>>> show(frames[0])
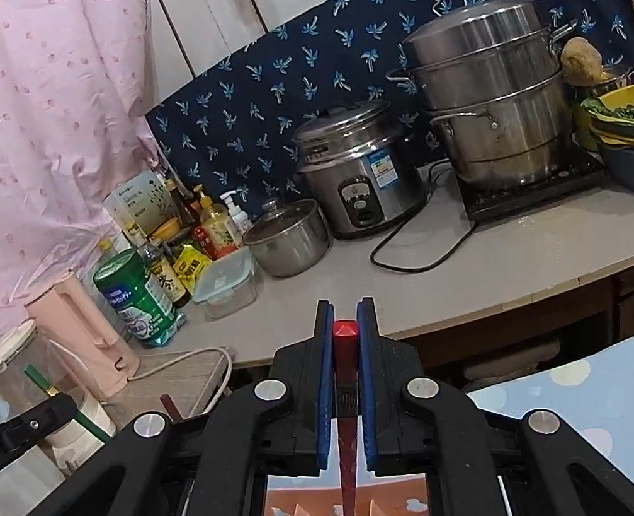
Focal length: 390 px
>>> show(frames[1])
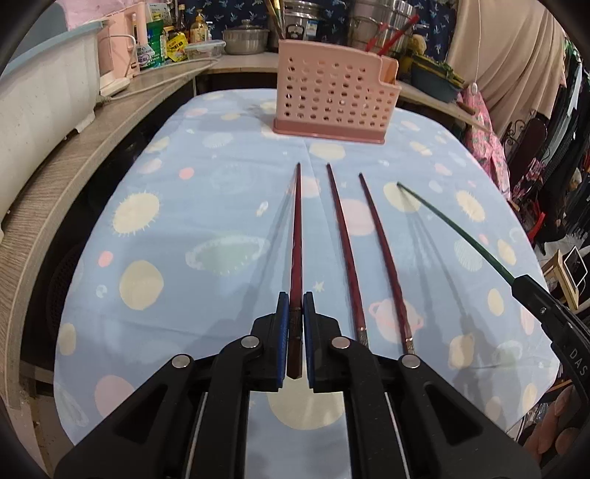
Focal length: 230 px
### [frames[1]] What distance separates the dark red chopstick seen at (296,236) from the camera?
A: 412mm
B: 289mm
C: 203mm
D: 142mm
C

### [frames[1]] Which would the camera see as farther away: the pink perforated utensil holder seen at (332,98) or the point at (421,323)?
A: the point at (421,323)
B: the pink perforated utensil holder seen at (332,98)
B

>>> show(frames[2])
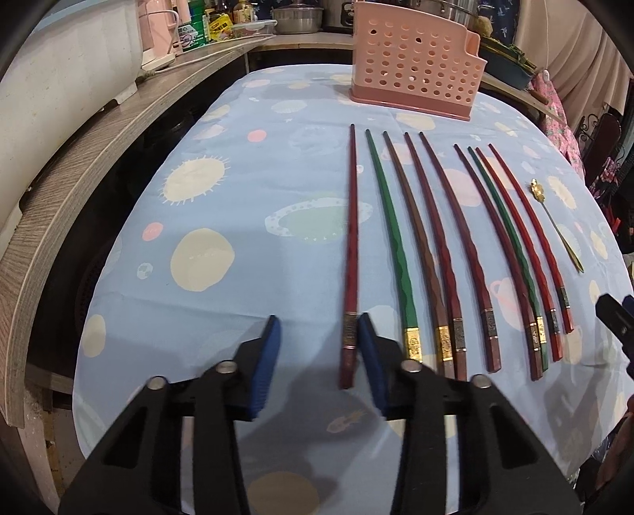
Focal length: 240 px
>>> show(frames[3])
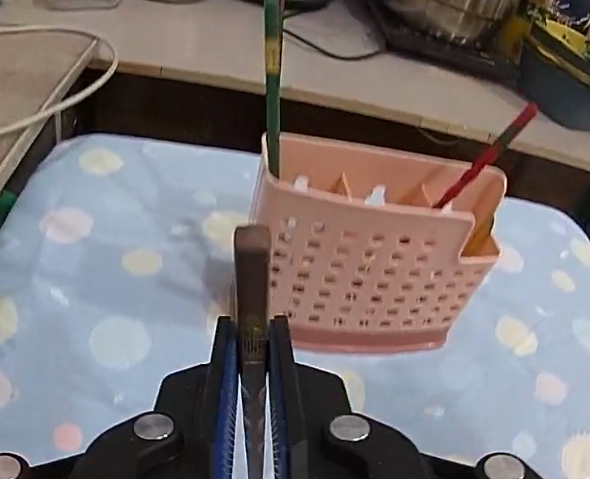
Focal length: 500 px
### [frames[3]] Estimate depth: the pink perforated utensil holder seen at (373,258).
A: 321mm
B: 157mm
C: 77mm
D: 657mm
A

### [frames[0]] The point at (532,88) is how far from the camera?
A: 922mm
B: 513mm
B

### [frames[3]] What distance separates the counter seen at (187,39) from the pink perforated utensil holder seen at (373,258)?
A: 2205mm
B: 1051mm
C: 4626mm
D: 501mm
D

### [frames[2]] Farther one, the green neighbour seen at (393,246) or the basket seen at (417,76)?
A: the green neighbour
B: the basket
B

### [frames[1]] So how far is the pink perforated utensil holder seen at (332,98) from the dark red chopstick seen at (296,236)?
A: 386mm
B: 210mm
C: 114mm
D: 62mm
B

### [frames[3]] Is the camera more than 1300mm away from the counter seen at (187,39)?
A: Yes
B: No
B

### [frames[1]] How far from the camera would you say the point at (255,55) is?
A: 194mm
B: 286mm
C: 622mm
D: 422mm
C

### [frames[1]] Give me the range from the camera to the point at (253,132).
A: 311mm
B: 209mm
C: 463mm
A

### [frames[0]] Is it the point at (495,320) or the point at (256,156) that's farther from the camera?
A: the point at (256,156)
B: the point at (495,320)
A

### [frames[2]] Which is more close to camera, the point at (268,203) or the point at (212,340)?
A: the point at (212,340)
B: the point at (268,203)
A

